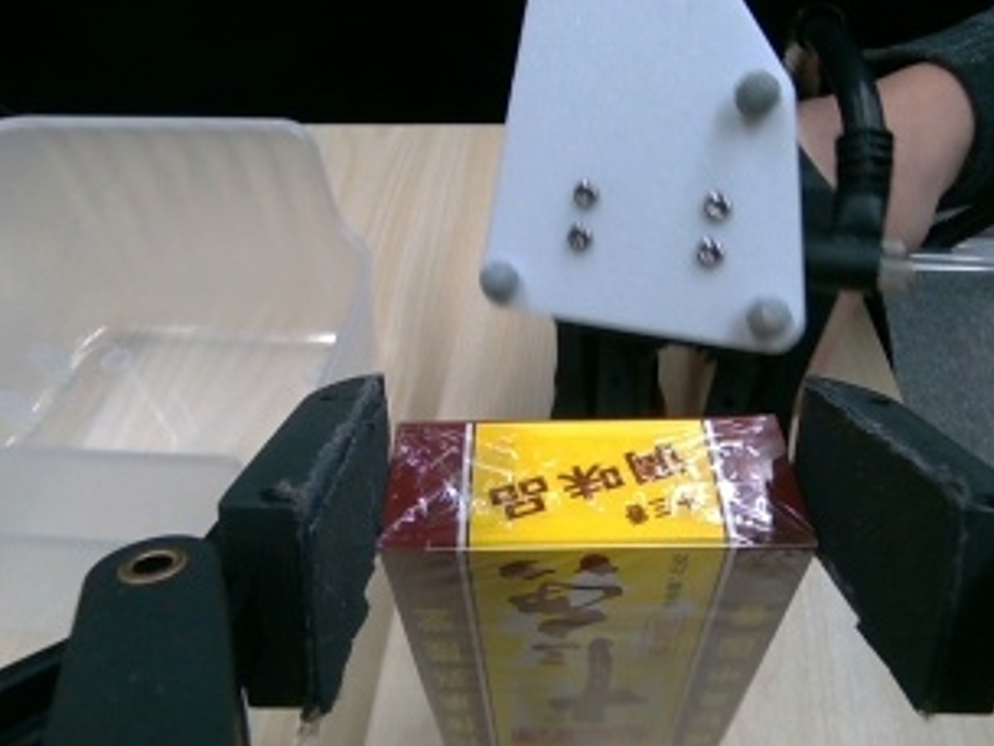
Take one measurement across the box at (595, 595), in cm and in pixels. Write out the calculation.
Physical size ≈ 5.1 cm
Endpoints: (396, 599), (794, 592)
Apparent size = √((794 - 396)² + (599 - 592)²) = 398 px
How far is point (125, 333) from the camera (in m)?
0.301
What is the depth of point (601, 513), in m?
0.085
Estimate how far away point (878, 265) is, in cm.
15.0
